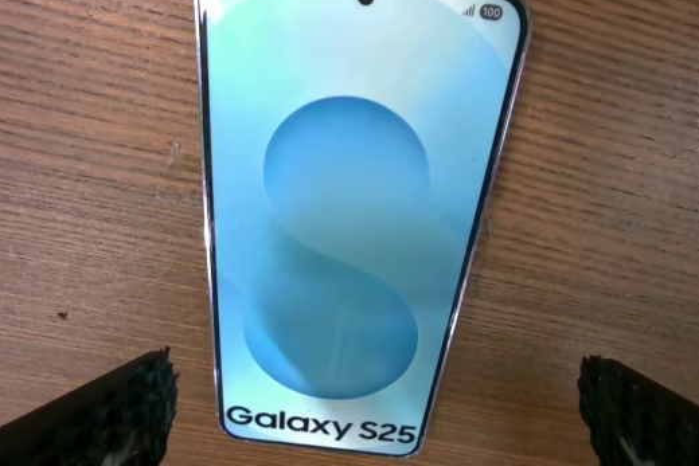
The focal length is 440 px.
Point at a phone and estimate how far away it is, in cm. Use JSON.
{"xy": [360, 74], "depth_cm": 9.7}
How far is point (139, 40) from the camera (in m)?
0.101
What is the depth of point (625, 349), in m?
0.144
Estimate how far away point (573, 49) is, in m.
0.103
